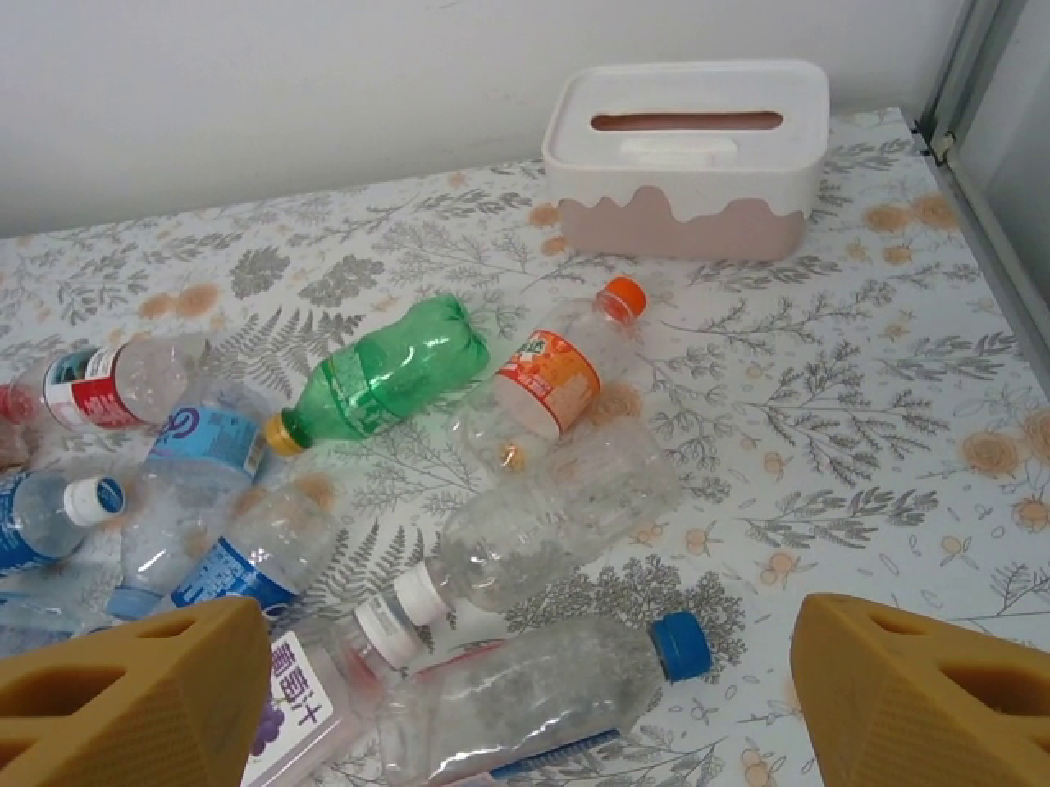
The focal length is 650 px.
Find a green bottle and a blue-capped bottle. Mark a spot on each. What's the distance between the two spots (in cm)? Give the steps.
Green bottle: at (399, 368), depth ≈ 41.8 cm
Blue-capped bottle: at (50, 509), depth ≈ 41.4 cm
Offset in the image plane ≈ 24.4 cm
Depth offset = 41.8 - 41.4 = 0.4 cm
Straight-line distance = sqrt(offset in the image plane^2 + depth offset^2) = sqrt(24.4^2 + 0.4^2) = 24.4 cm
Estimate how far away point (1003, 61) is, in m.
0.50
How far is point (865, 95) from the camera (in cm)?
58.9
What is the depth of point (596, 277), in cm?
50.0
